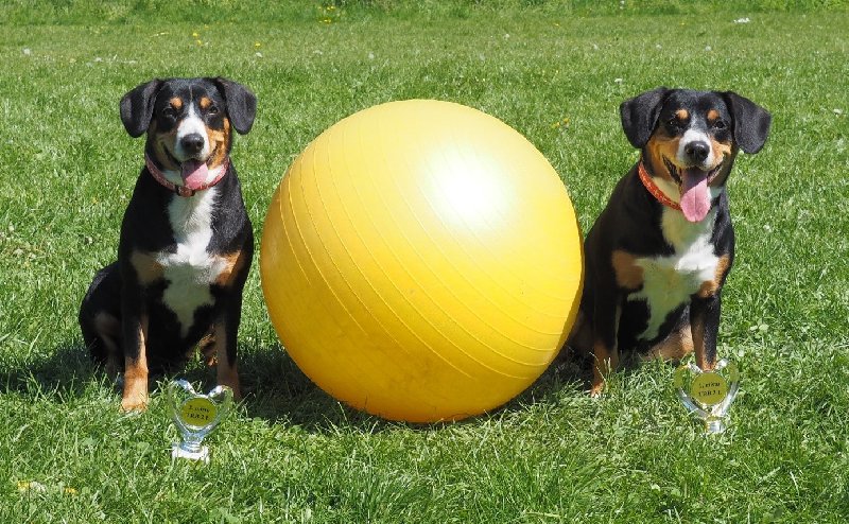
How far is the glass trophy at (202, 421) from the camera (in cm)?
365.6
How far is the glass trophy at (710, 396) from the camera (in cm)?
404.7
